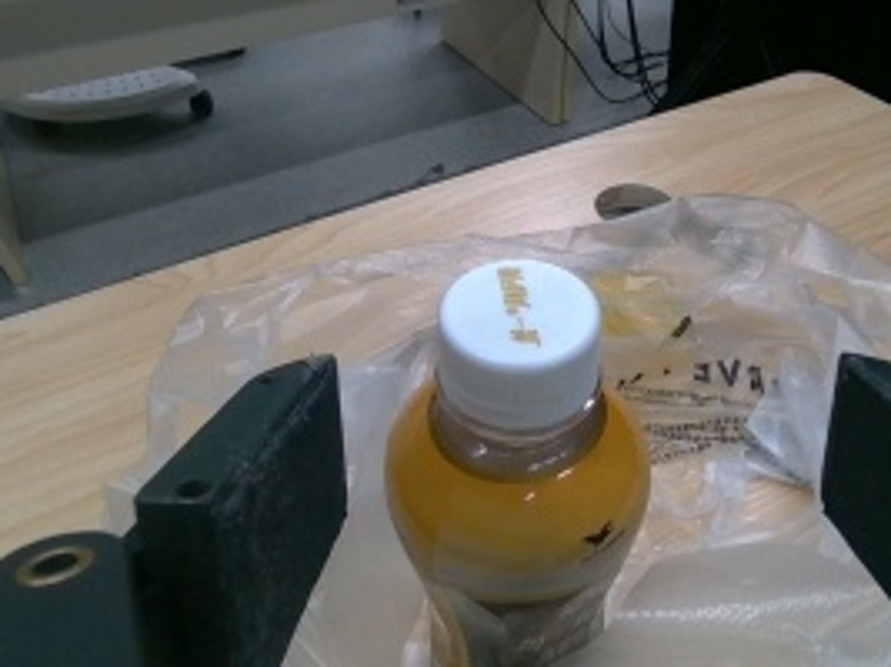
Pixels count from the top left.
Determine the physical width of the white cap. [centimeters] 2.7 cm
What width must the gripper clear to close on the bottle in centimeters? 5.4 cm
Looking at this photo, what's the depth of the white cap in centimeters? 12.7 cm
What's the depth of the bottle in this frame in centimeters? 13.7 cm
